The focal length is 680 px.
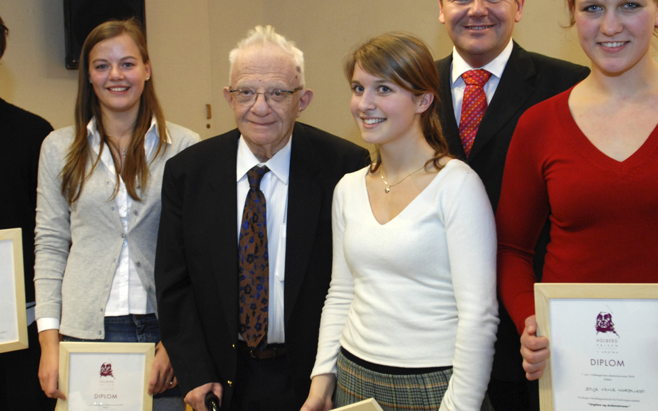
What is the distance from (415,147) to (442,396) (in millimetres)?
584

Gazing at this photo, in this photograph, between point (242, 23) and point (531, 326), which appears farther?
point (242, 23)

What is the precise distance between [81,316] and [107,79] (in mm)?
720

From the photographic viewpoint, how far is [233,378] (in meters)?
1.89

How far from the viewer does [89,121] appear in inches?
84.8

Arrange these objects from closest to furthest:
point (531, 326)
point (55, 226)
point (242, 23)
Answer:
point (531, 326) < point (55, 226) < point (242, 23)

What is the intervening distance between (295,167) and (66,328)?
843 mm

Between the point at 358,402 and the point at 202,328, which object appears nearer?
the point at 358,402

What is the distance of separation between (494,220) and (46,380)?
4.61 ft

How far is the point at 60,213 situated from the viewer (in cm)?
212

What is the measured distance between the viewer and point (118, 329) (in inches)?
80.9

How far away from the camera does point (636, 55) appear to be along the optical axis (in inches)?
55.0

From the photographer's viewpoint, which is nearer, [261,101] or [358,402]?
[358,402]

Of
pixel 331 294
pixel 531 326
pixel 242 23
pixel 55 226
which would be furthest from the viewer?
pixel 242 23

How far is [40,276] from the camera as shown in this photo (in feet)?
6.96

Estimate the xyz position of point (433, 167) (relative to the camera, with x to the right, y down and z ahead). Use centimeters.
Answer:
(25, -9, 161)

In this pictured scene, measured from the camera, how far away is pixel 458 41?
2.02 m

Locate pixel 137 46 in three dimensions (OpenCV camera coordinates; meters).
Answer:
(-0.60, -0.50, 2.13)

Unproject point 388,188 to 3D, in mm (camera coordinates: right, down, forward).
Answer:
(143, -40, 1658)

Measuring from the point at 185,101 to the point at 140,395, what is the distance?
375 centimetres

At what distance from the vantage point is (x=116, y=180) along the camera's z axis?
206cm

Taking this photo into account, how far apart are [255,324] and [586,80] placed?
3.45 feet

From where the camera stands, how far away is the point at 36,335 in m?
2.31
